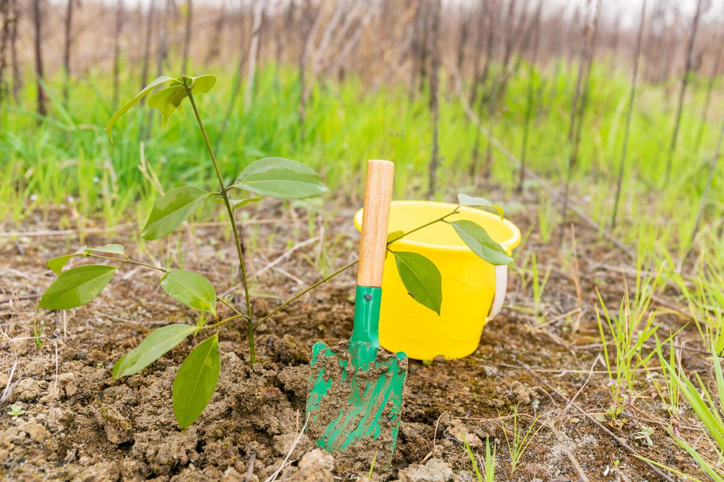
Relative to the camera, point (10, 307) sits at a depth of 0.823 metres.
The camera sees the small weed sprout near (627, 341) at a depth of 0.756 metres.
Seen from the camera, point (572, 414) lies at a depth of 0.757 metres.
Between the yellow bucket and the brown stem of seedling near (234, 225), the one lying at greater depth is the yellow bucket.
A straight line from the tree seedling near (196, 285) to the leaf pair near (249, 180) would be 0.095 metres long.
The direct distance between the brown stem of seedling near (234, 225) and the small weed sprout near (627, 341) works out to 0.389 metres.
